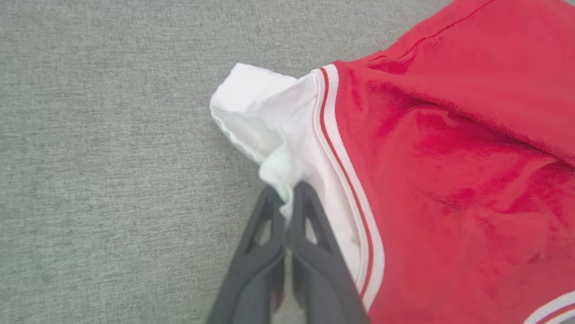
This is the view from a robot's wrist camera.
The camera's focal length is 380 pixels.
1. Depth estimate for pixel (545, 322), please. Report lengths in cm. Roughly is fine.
21 centimeters.
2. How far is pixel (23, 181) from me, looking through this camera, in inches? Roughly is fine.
About 7 inches from the camera.
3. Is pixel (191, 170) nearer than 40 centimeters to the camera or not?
Yes
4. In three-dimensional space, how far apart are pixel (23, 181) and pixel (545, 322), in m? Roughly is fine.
Somewhere around 0.28 meters.
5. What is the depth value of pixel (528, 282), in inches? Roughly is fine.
It's 8 inches away.
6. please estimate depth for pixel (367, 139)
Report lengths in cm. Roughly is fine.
Around 22 centimeters.
